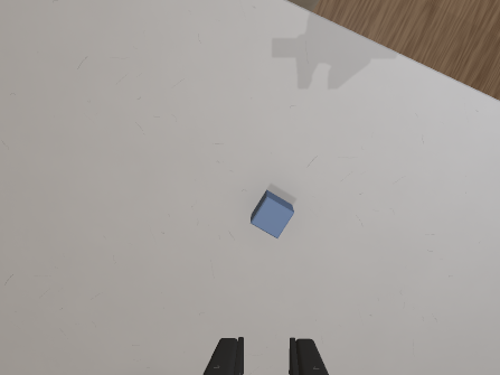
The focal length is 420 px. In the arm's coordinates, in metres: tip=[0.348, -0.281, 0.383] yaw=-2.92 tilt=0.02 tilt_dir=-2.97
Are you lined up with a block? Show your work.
Block: pixel (272, 214)
Going straight down, the gripper lands at: (263, 173)
Gap right in the picture ≈ 0.009 m
Gap up in the picture ≈ -0.036 m
Picture right, in the arm's axes = (cos(yaw), sin(yaw)) = (cos(-2.92), sin(-2.92)) = (-0.976, -0.220)
Picture up, in the arm's axes = (-sin(yaw), cos(yaw)) = (0.220, -0.976)
Move = gap right × picture right + gap up × picture up = 0.009 × (-0.976, -0.220) + (-0.036) × (0.220, -0.976) = (-0.017, 0.033) m
Target = tip + move = (0.348, -0.281) + (-0.017, 0.033) = (0.331, -0.248) m
Distance to move = √((-0.017)² + 0.033²) = 0.037 m
Lined up (within 0.02 m)? 0.037 ≥ 0.02, so no
